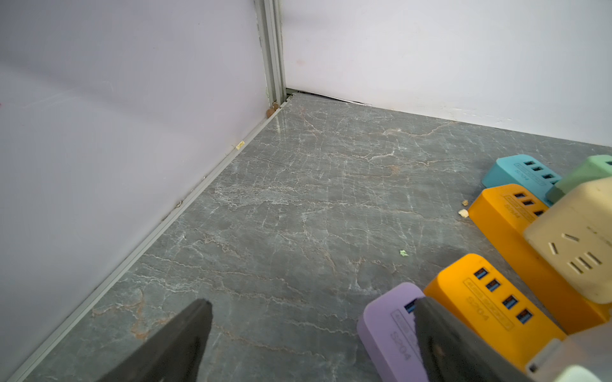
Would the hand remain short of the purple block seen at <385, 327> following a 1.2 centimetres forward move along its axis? Yes
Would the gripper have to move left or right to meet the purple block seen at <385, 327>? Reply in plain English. Horizontally, the purple block seen at <385, 327> is offset from the gripper to the right.
